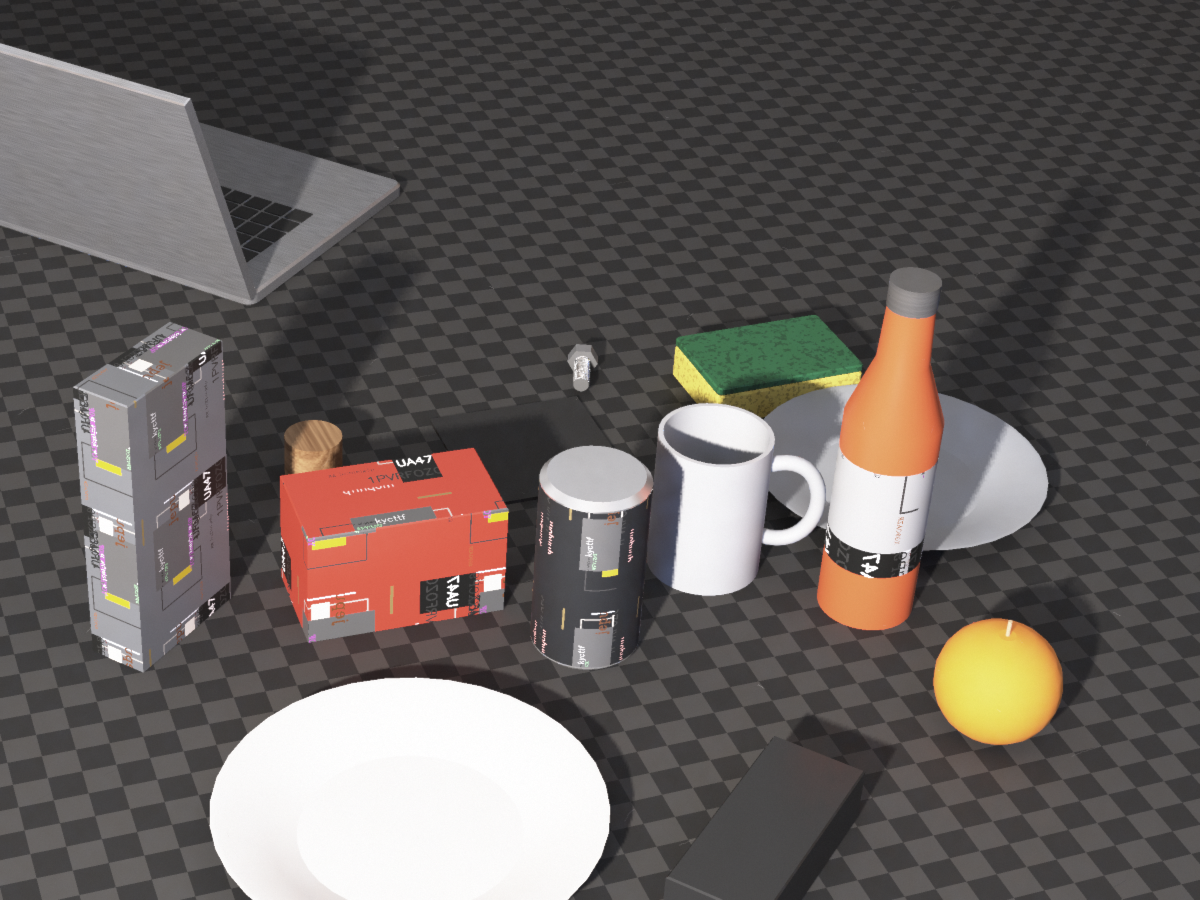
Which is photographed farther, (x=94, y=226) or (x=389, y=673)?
(x=94, y=226)

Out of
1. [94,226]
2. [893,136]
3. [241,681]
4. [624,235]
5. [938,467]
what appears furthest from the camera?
[893,136]

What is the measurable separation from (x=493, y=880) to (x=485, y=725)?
0.113 metres

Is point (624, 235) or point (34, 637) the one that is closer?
point (34, 637)

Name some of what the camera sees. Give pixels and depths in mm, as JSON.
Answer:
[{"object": "sponge", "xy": [764, 363], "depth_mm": 1600}, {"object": "plate", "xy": [409, 798], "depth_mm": 1245}]

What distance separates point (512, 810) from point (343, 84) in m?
0.950

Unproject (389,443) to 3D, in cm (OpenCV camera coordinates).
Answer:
(-14.3, -0.4, 154.2)

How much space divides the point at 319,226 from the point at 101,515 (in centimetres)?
53.9

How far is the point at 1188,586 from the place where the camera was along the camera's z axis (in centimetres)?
146.3

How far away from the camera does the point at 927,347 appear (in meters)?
1.314

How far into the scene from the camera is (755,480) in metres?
1.386

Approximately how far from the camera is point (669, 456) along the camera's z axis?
1383mm

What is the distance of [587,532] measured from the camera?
4.243 ft

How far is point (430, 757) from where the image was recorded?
4.179 ft

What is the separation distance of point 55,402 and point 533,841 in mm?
536

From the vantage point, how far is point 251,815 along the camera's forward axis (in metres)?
1.212

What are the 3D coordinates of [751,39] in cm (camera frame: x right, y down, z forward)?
(14.4, -39.0, 215.7)

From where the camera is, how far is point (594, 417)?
1.586 metres
